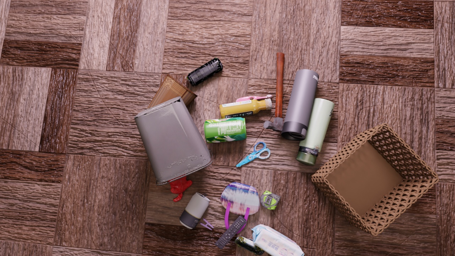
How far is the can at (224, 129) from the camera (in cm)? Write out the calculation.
Edge pixels: (204, 132), (246, 128)
Physical size parallel to the image plane ≈ 14.9 cm
Apparent size = sqrt((246 - 204)^2 + (132 - 128)^2) = 42 px
Focal length ≈ 330 px
Distance = focal length * physical size / apparent size = 330 * 14.9 / 42 = 117.1 cm
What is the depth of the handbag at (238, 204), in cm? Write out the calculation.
Edge pixels: (228, 184), (228, 227)
Physical size parallel to the image plane ≈ 15.0 cm
Apparent size = 227 - 184 = 43 px
Distance = focal length * physical size / apparent size = 330 * 15.0 / 43 = 115.1 cm
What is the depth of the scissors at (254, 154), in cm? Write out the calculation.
Edge pixels: (235, 165), (270, 154)
Physical size parallel to the image plane ≈ 13.0 cm
Apparent size = sqrt((270 - 235)^2 + (165 - 154)^2) = 37 px
Distance = focal length * physical size / apparent size = 330 * 13.0 / 37 = 115.9 cm
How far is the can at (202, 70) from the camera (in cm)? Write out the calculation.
Edge pixels: (188, 81), (221, 62)
Physical size parallel to the image plane ≈ 13.9 cm
Apparent size = sqrt((221 - 188)^2 + (81 - 62)^2) = 38 px
Distance = focal length * physical size / apparent size = 330 * 13.9 / 38 = 120.7 cm
